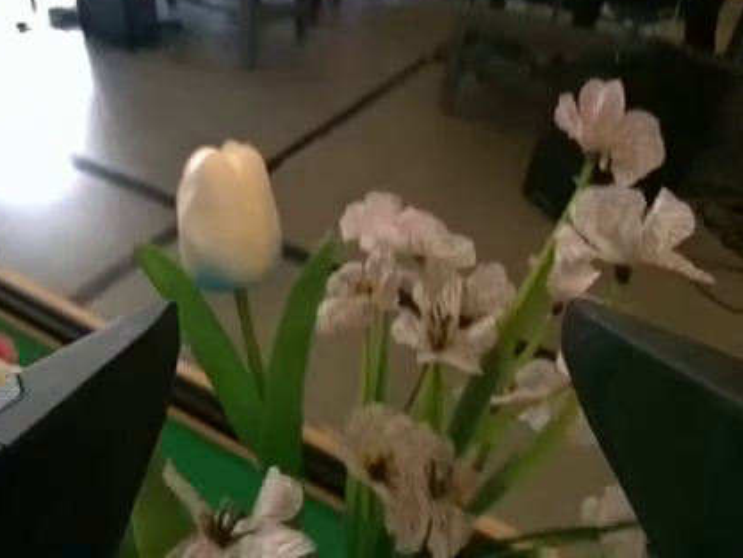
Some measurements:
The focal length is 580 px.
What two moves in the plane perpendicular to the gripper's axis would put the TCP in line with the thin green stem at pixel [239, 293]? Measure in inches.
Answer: left by 1.5 in / down by 1.0 in
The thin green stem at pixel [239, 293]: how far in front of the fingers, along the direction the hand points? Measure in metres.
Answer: 0.068 m
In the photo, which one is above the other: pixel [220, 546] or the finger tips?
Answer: the finger tips
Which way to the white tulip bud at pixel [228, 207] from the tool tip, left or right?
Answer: left
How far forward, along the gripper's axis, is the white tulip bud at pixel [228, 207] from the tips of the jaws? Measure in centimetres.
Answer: 6.9 cm
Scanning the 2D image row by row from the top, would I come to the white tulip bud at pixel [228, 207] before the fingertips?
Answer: yes
